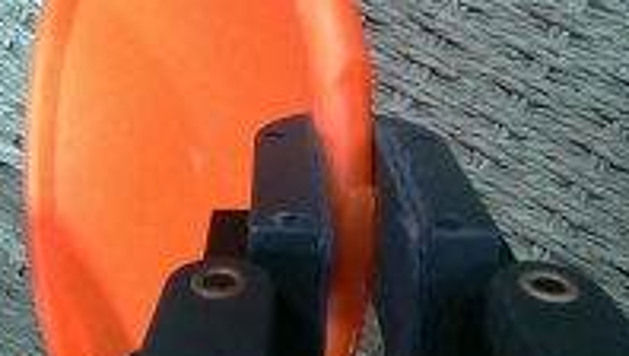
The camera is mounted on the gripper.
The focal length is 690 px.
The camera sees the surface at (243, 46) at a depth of 15.3 centimetres.
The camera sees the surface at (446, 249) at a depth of 7.3 centimetres.
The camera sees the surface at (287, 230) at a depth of 7.4 centimetres.
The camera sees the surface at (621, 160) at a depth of 18.7 centimetres.
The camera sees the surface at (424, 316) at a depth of 7.5 centimetres.
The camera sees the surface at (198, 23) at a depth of 16.1 centimetres.
